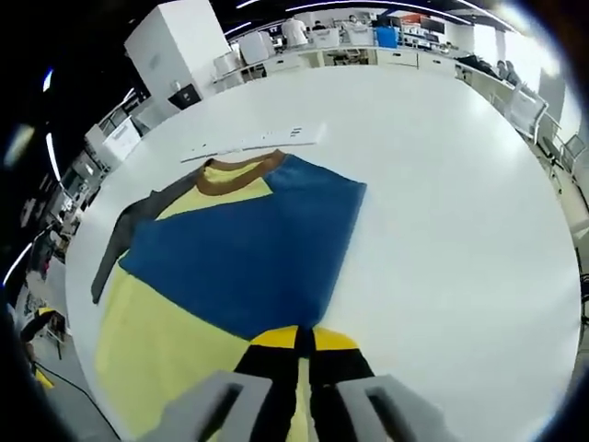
Please tell me the depth of the point at column 194, row 146 as seen from the camera. -> Approximately 34.8 centimetres.
How much distance separates the camera from the blue sleeve near column 248, row 258? -> The blue sleeve near column 248, row 258 sits about 15.0 centimetres away.
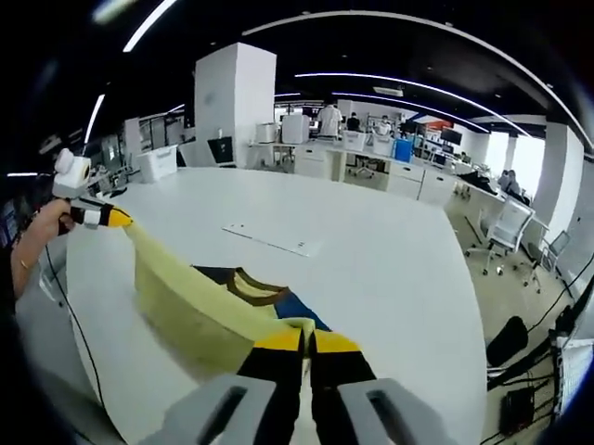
Please tell me the depth of the table near column 391, row 279 as seen from the camera. -> Approximately 40.4 centimetres.
How much distance separates the camera from the point at column 251, row 159? -> The point at column 251, row 159 sits about 273.1 centimetres away.
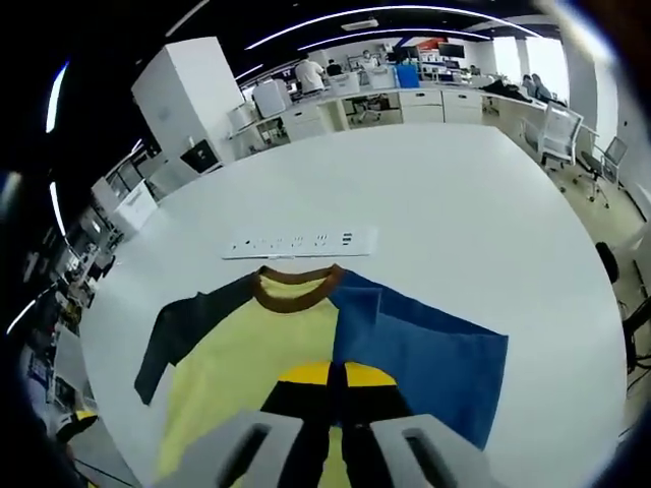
Please tell me the depth of the point at column 453, row 132 as seen from the camera. -> Approximately 50.8 centimetres.
How much distance separates the camera from the white power strip near column 302, row 242? -> The white power strip near column 302, row 242 sits about 35.0 centimetres away.
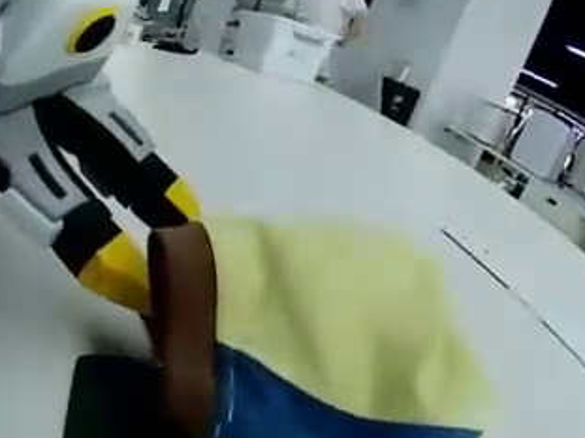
Please tell me the depth of the garment near column 341, row 354 as seen from the camera. -> Approximately 15.3 centimetres.
How much distance separates the camera from the point at column 303, row 309? -> The point at column 303, row 309 sits about 15.7 centimetres away.
